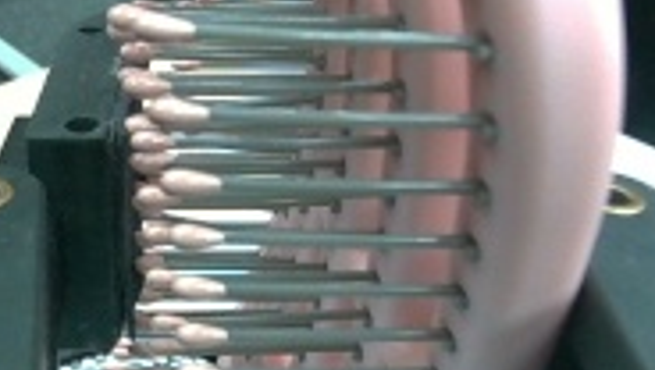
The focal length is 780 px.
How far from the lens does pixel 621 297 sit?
71mm

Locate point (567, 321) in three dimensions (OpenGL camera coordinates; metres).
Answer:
(0.021, -0.012, -0.077)

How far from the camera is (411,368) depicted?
8.3 cm

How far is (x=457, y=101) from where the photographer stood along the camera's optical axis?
0.070 meters

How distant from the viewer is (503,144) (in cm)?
6.6

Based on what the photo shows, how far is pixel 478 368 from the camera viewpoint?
0.255ft

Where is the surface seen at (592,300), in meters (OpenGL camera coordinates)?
(0.022, -0.010, -0.073)

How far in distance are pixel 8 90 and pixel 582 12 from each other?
1.524 ft

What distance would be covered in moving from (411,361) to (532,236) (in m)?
0.021

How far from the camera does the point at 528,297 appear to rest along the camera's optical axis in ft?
0.239

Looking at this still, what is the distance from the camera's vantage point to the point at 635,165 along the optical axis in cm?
50.3

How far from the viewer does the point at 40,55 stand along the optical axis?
1.657 meters

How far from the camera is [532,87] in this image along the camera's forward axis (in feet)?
0.208

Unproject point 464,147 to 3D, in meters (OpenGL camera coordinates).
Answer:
(0.012, 0.003, -0.071)
